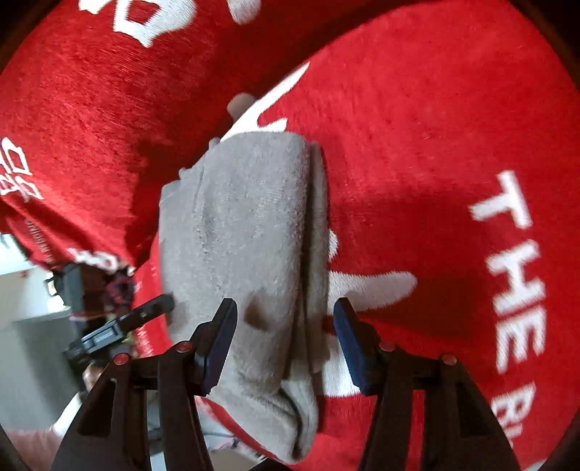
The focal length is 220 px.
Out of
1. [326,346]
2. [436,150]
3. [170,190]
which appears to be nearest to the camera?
[436,150]

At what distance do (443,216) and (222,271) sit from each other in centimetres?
15.0

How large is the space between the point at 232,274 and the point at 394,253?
105 millimetres

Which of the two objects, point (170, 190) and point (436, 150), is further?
point (170, 190)

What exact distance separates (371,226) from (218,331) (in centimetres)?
10.5

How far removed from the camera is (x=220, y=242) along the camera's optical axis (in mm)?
160

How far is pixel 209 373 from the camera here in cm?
7.0

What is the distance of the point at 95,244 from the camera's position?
477mm

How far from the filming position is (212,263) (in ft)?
0.548

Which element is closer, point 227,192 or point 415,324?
point 415,324

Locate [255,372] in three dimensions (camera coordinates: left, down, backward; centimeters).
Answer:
(1.8, 7.9, -12.3)

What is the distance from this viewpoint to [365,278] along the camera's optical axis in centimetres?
13.1

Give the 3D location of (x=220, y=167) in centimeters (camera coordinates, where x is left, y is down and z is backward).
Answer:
(5.0, -6.1, -16.3)

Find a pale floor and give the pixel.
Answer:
(22, 308)

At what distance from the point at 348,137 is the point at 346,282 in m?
0.103

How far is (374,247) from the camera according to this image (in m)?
0.129

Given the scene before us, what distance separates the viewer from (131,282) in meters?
0.702

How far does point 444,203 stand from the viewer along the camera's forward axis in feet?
0.335
